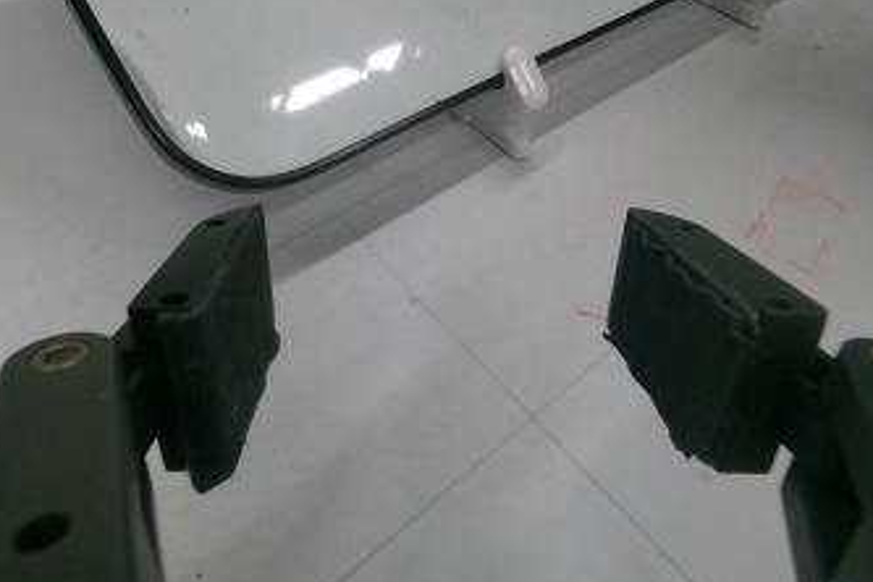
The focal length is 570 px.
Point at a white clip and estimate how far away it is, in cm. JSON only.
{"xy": [496, 111], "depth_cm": 20.6}
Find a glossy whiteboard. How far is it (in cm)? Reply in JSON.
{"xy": [268, 74], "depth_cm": 15.6}
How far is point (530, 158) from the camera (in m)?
0.218
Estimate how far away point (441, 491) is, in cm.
14.3
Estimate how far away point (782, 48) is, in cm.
27.8
